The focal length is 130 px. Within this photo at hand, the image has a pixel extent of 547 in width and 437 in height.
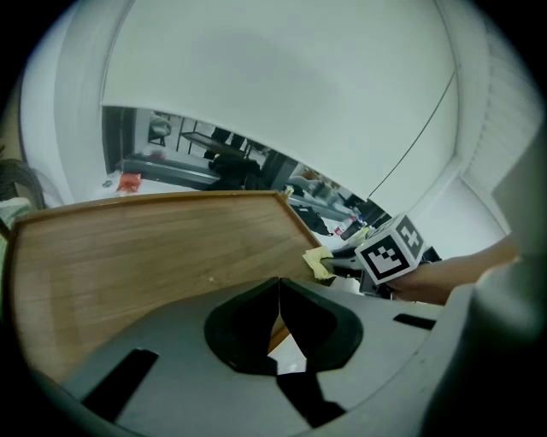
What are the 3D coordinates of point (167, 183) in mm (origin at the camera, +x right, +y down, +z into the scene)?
(-557, -166, 546)

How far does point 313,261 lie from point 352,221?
98.2 centimetres

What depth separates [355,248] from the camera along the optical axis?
24.8 centimetres

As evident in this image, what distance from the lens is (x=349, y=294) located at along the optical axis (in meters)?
0.069

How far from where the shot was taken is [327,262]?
25.4 centimetres

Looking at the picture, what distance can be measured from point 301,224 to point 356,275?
0.189 metres

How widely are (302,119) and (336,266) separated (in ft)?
1.756

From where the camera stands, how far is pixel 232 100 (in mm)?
339

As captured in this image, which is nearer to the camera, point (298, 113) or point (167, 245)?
point (167, 245)

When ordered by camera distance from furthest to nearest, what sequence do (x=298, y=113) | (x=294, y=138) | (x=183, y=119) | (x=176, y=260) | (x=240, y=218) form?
(x=183, y=119)
(x=294, y=138)
(x=298, y=113)
(x=240, y=218)
(x=176, y=260)

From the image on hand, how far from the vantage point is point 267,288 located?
0.089m

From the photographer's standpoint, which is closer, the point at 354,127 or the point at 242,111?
the point at 242,111

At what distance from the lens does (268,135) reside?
0.466m

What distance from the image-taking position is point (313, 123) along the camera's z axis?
0.465 meters

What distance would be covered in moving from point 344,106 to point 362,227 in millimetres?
1008

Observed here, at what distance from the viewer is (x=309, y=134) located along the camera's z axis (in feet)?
1.639

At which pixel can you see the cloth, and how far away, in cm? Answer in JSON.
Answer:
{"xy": [318, 262], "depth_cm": 27.5}

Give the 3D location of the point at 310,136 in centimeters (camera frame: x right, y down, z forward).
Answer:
(15.5, -34.9, 50.9)
